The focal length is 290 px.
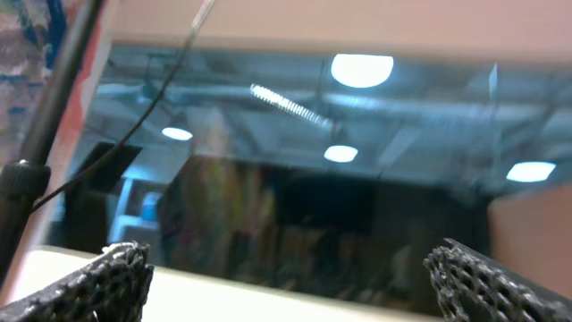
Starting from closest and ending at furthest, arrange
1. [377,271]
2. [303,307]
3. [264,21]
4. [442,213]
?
1. [303,307]
2. [377,271]
3. [442,213]
4. [264,21]

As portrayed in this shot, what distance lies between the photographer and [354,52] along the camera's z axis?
4.392 feet

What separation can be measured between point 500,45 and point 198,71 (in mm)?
1461

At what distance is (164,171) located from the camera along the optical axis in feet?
4.351

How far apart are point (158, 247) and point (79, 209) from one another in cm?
39.5

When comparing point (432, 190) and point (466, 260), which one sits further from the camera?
point (432, 190)

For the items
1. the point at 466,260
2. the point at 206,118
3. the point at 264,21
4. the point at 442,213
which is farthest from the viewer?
the point at 206,118

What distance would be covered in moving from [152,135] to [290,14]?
88.3cm

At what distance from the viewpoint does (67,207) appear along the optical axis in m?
1.203

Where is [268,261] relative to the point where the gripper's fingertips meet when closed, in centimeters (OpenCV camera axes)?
(-5.6, 35.3, 100.9)

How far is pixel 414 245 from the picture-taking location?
3.675ft

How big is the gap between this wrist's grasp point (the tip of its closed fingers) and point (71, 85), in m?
0.301

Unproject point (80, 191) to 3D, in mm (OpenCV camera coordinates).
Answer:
(-871, 138, 1238)

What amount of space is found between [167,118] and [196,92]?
0.221 m

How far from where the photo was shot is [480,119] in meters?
1.468

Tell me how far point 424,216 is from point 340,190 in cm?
35.4

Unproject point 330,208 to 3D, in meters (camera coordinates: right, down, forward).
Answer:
(0.203, 0.212, 1.256)

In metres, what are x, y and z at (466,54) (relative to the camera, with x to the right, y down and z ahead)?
(0.798, -0.461, 1.254)

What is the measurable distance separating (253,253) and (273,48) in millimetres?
934

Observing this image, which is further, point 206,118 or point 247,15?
point 206,118

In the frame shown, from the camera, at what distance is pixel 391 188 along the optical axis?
1.298 m

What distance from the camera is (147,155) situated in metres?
1.365

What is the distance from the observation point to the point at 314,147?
1487mm

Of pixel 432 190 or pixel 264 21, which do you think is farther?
pixel 264 21

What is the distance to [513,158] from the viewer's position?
145.7 cm

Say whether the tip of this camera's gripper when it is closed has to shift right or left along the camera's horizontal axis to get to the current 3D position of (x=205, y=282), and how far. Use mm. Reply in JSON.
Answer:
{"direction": "left", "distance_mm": 266}

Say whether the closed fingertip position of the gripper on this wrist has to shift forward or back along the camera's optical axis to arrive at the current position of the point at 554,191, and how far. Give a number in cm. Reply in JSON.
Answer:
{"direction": "forward", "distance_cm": 57.9}
